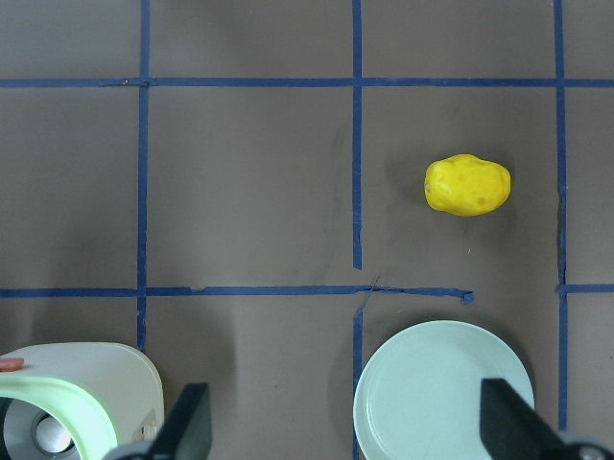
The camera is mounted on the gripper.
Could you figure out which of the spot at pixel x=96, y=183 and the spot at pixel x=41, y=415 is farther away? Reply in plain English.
I think the spot at pixel x=96, y=183.

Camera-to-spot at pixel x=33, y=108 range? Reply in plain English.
The camera is 49.8 cm from the spot at pixel x=33, y=108.

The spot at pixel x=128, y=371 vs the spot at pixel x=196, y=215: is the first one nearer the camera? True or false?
true

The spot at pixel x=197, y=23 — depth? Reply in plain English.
That's 50.2 cm.

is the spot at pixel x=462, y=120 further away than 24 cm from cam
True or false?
true

